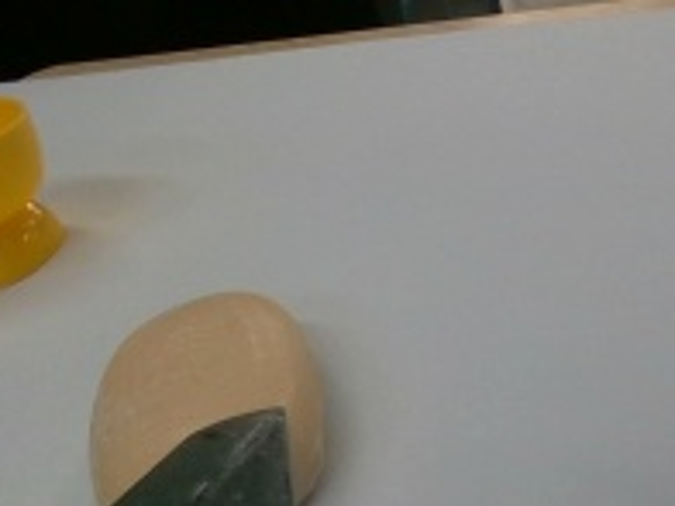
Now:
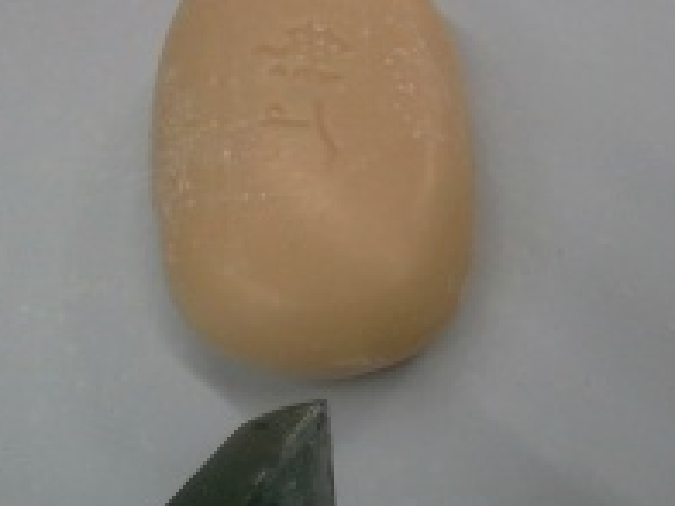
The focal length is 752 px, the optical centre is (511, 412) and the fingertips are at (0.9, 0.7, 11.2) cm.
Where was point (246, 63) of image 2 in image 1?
[145, 363]
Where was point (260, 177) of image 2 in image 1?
[152, 413]
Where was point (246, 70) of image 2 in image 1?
[145, 367]
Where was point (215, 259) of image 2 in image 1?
[124, 471]
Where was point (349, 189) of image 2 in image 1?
[213, 398]
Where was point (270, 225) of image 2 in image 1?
[159, 435]
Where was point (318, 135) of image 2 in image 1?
[190, 379]
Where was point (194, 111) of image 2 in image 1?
[112, 399]
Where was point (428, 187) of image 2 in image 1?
[272, 382]
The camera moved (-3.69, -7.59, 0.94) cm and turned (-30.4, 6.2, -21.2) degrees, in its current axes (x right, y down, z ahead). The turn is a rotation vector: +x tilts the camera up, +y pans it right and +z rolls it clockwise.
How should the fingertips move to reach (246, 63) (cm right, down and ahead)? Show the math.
Match in image 1: (145, 363)
Lens distortion: small
With the camera's turn undone = (145, 363) rotated by (30.4, -6.2, 21.2) degrees = (66, -326)
Disparity in y = -326 − 63 = -389 px
Pixels from centre = -326 − 412 = -738 px
Depth = (focal length × move down − pixels from centre × move ahead) ÷ disparity = (752 × (-7.59) − (-738) × 0.94) ÷ (-389) = (-5707.68 − (-693.72)) ÷ (-389) = -5013.96 ÷ (-389) = 12.9 cm
Right of the camera = (x − centre x) × depth ÷ focal length = (246 − 511) × 12.9 ÷ 752 = -4.5 cm
Down from the camera = (y − centre y) × depth ÷ focal length = (63 − 412) × 12.9 ÷ 752 = -6.0 cm
From the fingertips = (right, down, depth) − fingertips = (-4.5, -6.0, 12.9) − (0.9, 0.7, 11.2) = (-5.4, -6.7, 1.7) cm
Between the fingers? no
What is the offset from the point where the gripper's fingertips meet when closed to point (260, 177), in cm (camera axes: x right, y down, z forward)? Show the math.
Match in image 1: (152, 413)
Lens distortion: small
With the camera's turn undone = (152, 413) rotated by (30.4, -6.2, 21.2) degrees = (70, -239)
Disparity in y = -239 − 177 = -416 px
Pixels from centre = -239 − 412 = -651 px
Depth = (focal length × move down − pixels from centre × move ahead) ÷ disparity = (752 × (-7.59) − (-651) × 0.94) ÷ (-416) = (-5707.68 − (-611.94)) ÷ (-416) = -5095.74 ÷ (-416) = 12.2 cm
Right of the camera = (x − centre x) × depth ÷ focal length = (260 − 511) × 12.2 ÷ 752 = -4.1 cm
Down from the camera = (y − centre y) × depth ÷ focal length = (177 − 412) × 12.2 ÷ 752 = -3.8 cm
From the fingertips = (right, down, depth) − fingertips = (-4.1, -3.8, 12.2) − (0.9, 0.7, 11.2) = (-5.0, -4.5, 1.0) cm
Between the fingers? no
